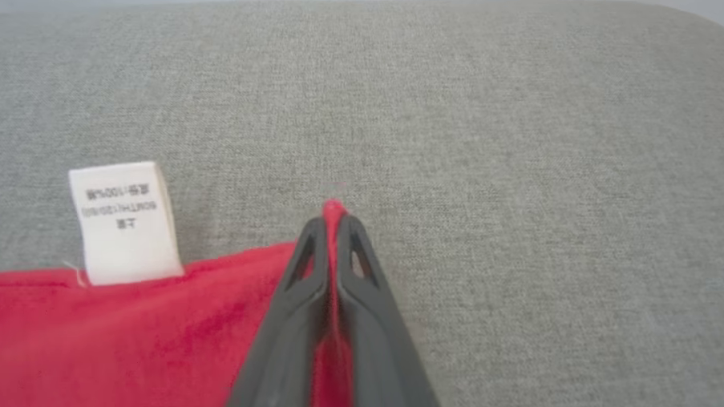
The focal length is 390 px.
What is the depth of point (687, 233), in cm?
13.6
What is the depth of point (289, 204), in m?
0.135
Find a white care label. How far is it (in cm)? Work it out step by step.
Pixel: (119, 193)
Opposite edges: (82, 231), (171, 214)
Span in the image = sqrt((171 - 82)**2 + (231 - 214)**2) = 91 px
True span ~ 2.5 cm
Distance = focal length * true span / span in the image = 390 * 2.5 / 91 = 10.7 cm
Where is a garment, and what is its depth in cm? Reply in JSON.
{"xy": [16, 373], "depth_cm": 10.3}
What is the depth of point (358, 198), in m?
0.137
